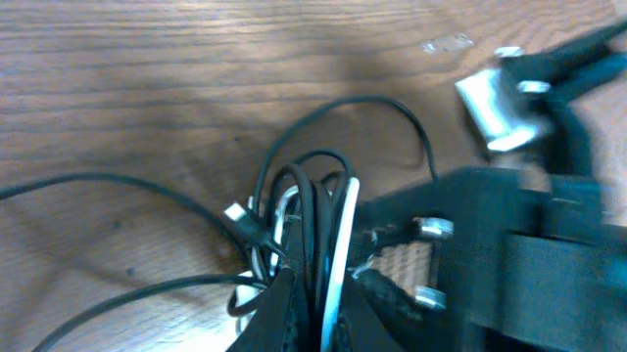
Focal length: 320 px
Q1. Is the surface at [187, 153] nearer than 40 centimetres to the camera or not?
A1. yes

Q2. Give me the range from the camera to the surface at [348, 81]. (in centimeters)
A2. about 27.1 centimetres

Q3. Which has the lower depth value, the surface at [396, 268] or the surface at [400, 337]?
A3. the surface at [400, 337]

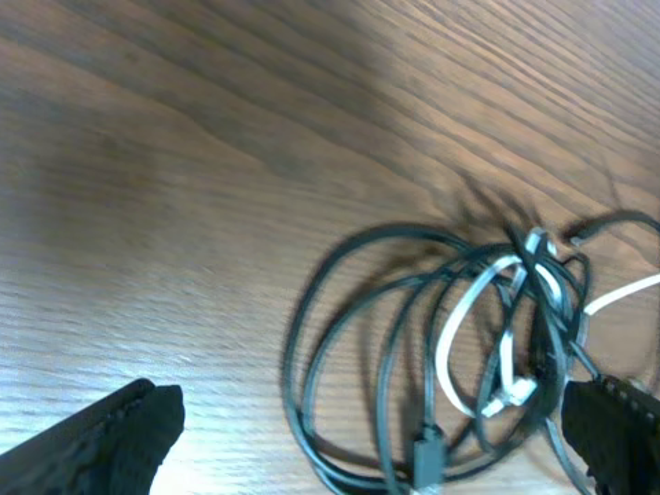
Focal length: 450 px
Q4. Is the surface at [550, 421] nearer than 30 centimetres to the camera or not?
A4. yes

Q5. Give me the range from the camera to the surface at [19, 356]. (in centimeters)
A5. about 14.7 centimetres

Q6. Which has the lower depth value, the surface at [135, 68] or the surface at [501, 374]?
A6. the surface at [135, 68]

